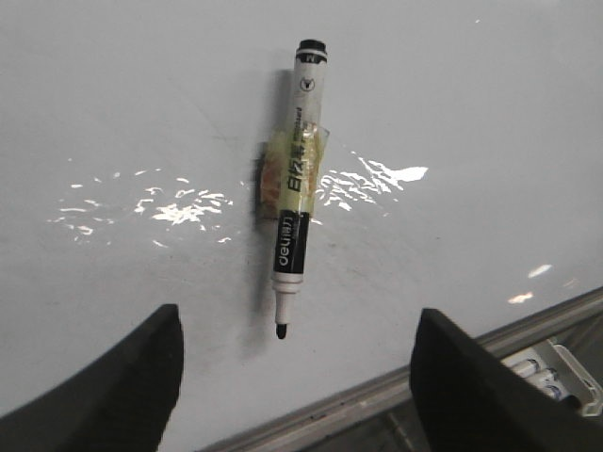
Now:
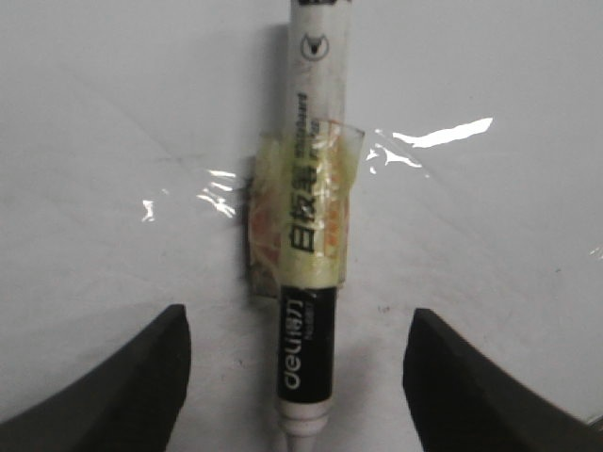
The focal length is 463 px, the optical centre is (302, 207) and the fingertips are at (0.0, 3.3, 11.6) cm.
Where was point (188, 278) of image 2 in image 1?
[223, 208]
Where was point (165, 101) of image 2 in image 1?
[220, 104]
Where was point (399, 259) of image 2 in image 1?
[342, 216]
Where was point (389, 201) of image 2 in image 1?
[338, 183]
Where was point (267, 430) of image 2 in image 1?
[260, 307]
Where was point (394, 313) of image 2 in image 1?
[337, 248]
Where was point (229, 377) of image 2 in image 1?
[241, 270]
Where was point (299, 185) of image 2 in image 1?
[294, 155]
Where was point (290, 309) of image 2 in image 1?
[285, 222]
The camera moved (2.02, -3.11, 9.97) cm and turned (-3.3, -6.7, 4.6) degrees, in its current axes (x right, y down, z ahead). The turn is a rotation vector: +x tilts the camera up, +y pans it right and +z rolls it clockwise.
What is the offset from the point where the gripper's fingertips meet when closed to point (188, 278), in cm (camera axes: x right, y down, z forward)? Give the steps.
In image 1: (223, 208)
Lens distortion: small
With the camera's turn undone = (223, 208) rotated by (3.3, 6.7, -4.6) degrees = (277, 186)
Shift in y = 186 − 278 = -92 px
Pixels from centre = 186 − 207 = -21 px
Depth = (focal length × move down − pixels from centre × move ahead) / shift = (463 × (-3.11) − (-21) × 9.97) / (-92) = (-1439.93 − (-209.37)) / (-92) = -1230.56 / (-92) = 13.4 cm
Right of the camera = (x − centre x) × depth / focal length = (188 − 302) × 13.4 / 463 = -3.3 cm
Down from the camera = (y − centre y) × depth / focal length = (278 − 207) × 13.4 / 463 = 2.1 cm
Offset = (right, down, depth) − fingertips = (-3.3, 2.1, 13.4) − (0.0, 3.3, 11.6) = (-3.3, -1.2, 1.8) cm
Between the fingers? no
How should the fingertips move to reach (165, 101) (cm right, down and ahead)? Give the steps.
In image 1: (220, 104)
Lens distortion: small
With the camera's turn undone = (220, 104) rotated by (3.3, 6.7, -4.6) degrees = (265, 82)
Shift in x = 265 − 165 = 100 px
Pixels from centre = 265 − 302 = -37 px
Depth = (focal length × move right − pixels from centre × move ahead) / shift = (463 × 2.02 − (-37) × 9.97) / 100 = (935.26 − (-368.89)) / 100 = 1304.15 / 100 = 13.0 cm
Right of the camera = (x − centre x) × depth / focal length = (165 − 302) × 13.0 / 463 = -3.8 cm
Down from the camera = (y − centre y) × depth / focal length = (101 − 207) × 13.0 / 463 = -3.0 cm
Offset = (right, down, depth) − fingertips = (-3.8, -3.0, 13.0) − (0.0, 3.3, 11.6) = (-3.8, -6.3, 1.4) cm
Between the fingers? no
